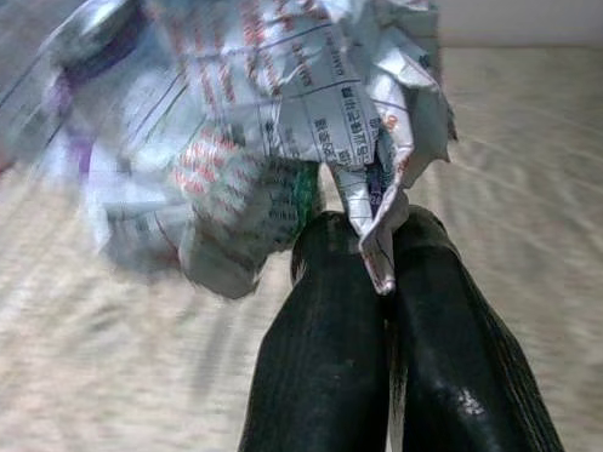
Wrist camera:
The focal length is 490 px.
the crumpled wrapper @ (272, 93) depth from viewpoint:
8.6 centimeters.
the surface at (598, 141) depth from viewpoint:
83.6 centimeters.
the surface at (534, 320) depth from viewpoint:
55.1 centimeters.
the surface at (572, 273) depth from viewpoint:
60.2 centimeters.
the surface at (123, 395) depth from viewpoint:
51.1 centimeters.
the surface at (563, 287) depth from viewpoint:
58.6 centimeters.
